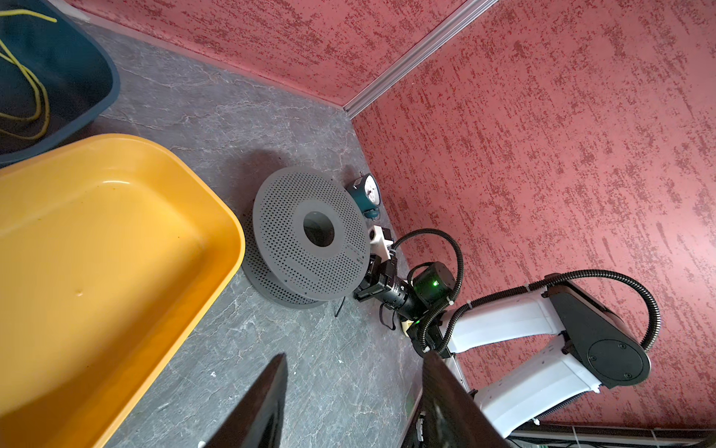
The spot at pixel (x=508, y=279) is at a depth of 68.8 cm.
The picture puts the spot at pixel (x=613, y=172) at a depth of 55.1 cm.
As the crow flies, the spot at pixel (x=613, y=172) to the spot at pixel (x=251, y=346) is 76.7 cm.
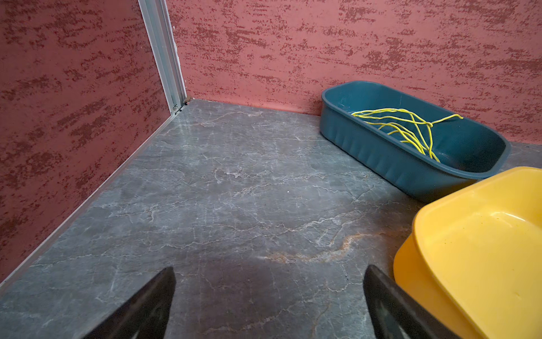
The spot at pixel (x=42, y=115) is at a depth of 22.4 cm.
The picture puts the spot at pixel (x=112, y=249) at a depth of 19.4 cm.
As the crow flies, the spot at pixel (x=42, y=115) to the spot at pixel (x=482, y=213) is 54.4 cm.
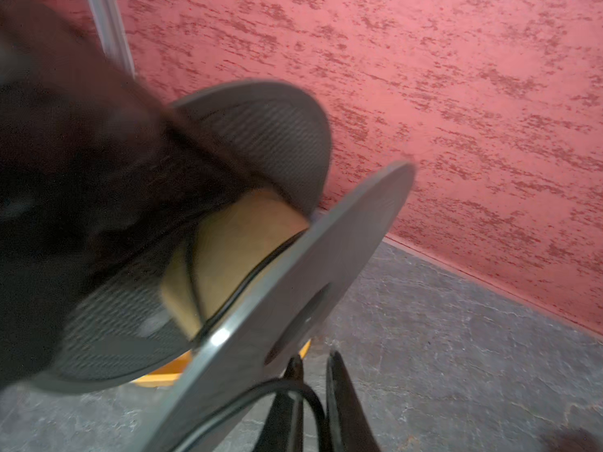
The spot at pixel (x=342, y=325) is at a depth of 44.3 cm.
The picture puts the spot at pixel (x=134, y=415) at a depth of 34.1 cm.
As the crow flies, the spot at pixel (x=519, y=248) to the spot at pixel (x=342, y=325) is 34.5 cm.
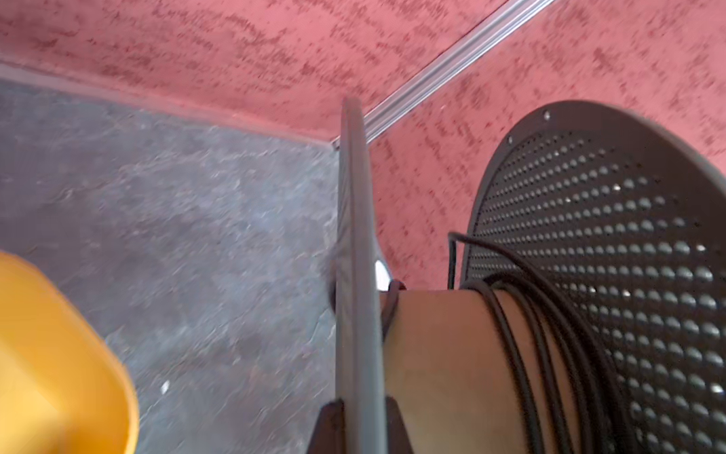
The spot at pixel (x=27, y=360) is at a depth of 31.4 cm.
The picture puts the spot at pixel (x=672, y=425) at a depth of 9.7 cm.
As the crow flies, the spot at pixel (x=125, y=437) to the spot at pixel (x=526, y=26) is 73.7 cm.
